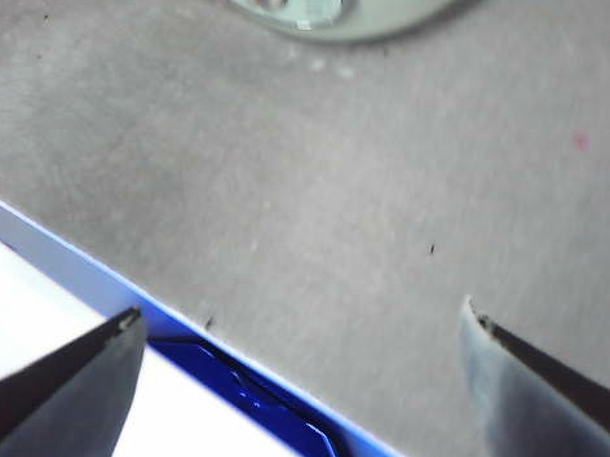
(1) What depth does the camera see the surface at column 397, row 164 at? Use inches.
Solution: 16.6in.
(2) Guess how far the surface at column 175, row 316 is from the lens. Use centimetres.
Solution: 40.9cm.
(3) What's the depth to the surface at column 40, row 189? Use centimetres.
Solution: 45.4cm.
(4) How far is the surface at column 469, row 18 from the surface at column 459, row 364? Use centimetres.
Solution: 26.6cm.
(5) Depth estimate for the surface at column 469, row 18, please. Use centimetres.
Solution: 45.2cm.
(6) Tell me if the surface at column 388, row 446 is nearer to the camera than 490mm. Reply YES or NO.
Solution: YES.
